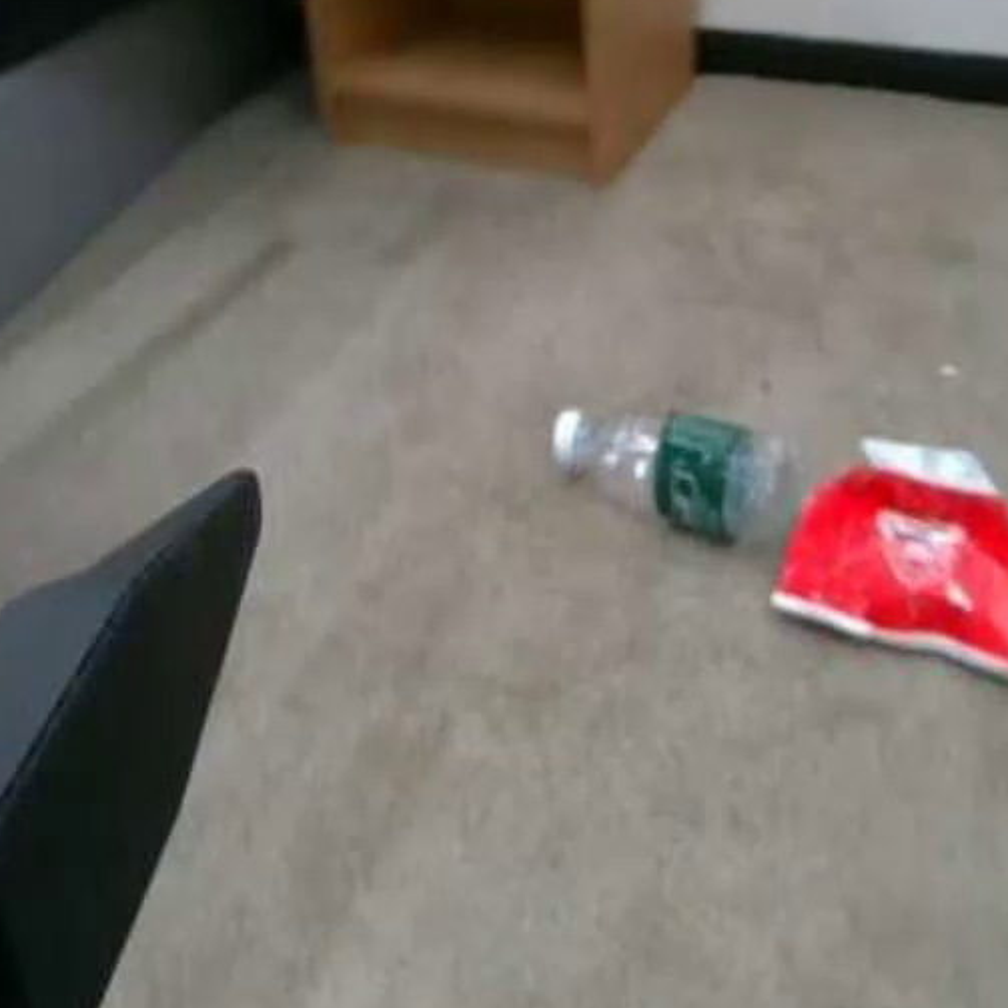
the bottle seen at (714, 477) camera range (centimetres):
67.2
